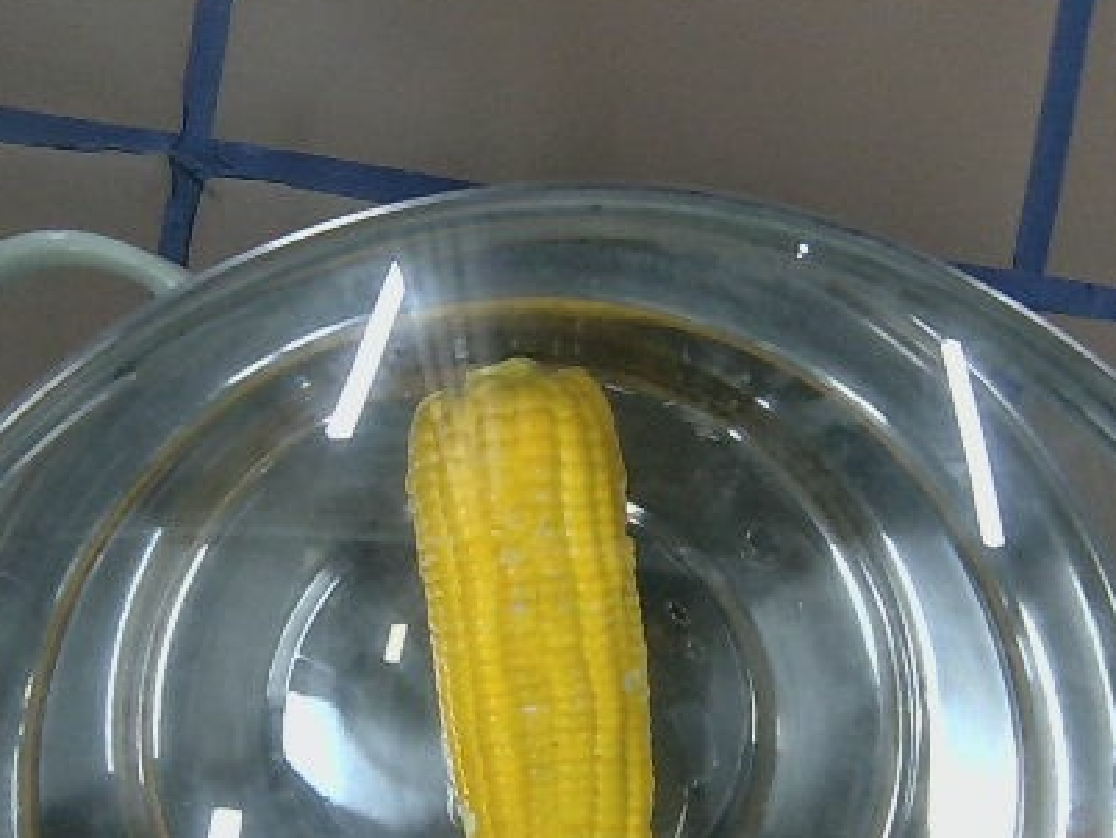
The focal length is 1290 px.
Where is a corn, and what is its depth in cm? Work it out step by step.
Location: (520, 481)
Edges: (430, 622), (637, 596)
Span in pixels = √((637 − 430)² + (622 − 596)²) = 209 px
True span ≈ 4.6 cm
Depth = focal length × true span ÷ span in pixels = 1290 × 4.6 ÷ 209 = 28.4 cm
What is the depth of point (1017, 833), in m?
0.248
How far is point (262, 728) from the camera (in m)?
0.284
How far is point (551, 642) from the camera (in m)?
0.279
